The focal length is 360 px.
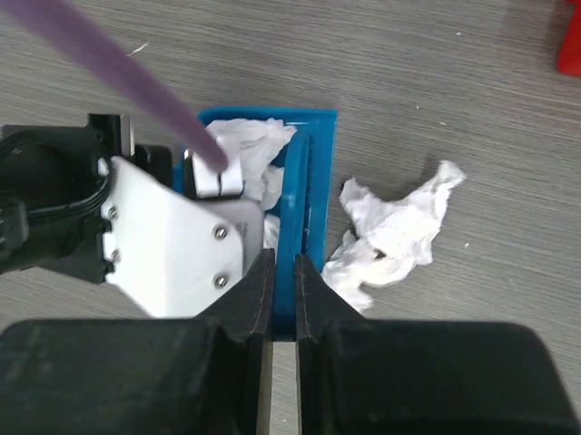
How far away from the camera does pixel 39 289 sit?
332 millimetres

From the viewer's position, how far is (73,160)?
157 mm

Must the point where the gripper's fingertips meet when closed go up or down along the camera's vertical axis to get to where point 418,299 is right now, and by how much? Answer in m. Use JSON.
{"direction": "down", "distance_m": 0.044}

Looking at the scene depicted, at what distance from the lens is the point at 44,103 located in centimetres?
31.8

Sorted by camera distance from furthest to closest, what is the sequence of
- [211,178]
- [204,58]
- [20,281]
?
[20,281] > [204,58] > [211,178]

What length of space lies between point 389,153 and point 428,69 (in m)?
0.07

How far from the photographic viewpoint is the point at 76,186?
15.8 centimetres

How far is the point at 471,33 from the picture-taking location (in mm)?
247

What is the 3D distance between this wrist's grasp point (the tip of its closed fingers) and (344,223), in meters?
0.13

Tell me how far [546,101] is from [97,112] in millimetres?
351

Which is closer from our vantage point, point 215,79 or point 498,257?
point 498,257

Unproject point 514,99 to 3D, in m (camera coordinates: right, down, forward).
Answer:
(0.155, -0.082, 0.245)

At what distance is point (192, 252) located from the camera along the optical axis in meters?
0.13

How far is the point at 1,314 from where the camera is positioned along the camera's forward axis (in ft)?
1.12

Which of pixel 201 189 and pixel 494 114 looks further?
pixel 494 114

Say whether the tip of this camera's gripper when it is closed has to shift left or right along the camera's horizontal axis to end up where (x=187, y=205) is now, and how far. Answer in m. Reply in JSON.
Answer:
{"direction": "left", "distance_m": 0.036}

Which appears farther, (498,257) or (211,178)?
(498,257)

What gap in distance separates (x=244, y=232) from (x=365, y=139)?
0.16 meters

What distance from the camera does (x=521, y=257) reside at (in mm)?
250

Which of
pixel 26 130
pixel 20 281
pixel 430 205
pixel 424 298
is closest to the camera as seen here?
pixel 26 130

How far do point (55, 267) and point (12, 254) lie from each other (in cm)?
4.0

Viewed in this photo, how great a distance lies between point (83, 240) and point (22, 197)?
0.03m

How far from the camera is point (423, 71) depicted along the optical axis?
25.5 cm

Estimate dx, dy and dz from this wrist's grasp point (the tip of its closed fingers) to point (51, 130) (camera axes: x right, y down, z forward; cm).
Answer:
(-10.7, -5.8, 1.1)

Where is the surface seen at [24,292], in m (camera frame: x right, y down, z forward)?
(-0.255, 0.072, 0.336)

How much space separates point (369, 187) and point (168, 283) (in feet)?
0.57

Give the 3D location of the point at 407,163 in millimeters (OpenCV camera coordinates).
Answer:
(85, -39, 261)
